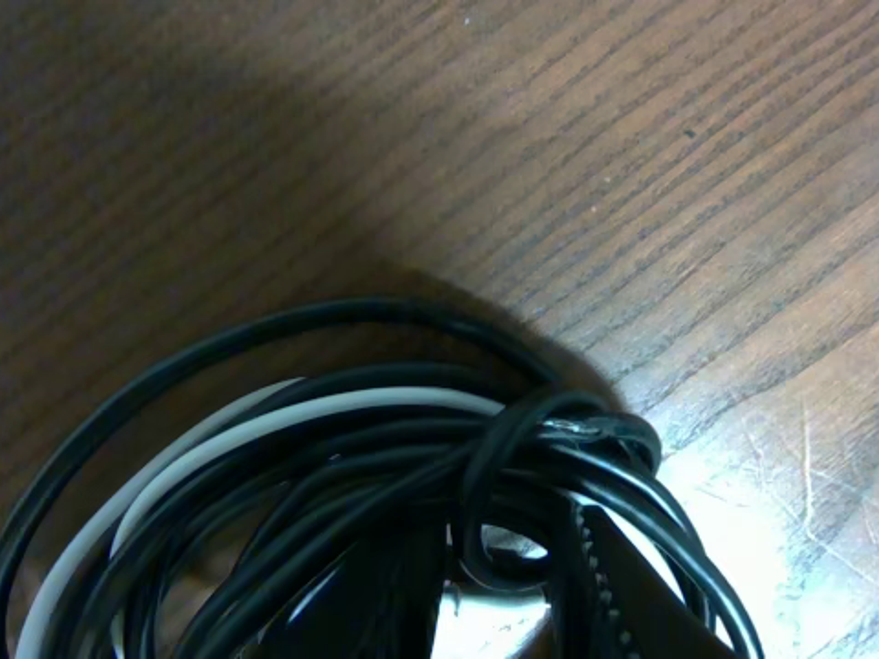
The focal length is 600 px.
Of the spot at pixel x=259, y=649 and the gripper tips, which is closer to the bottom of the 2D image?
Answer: The spot at pixel x=259, y=649.
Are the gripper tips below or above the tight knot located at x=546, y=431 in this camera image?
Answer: Below.
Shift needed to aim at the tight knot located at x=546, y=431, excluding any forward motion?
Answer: Right by 0.4 inches; up by 0.3 inches.
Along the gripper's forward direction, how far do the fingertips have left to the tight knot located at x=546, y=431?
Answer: 0.7 inches.
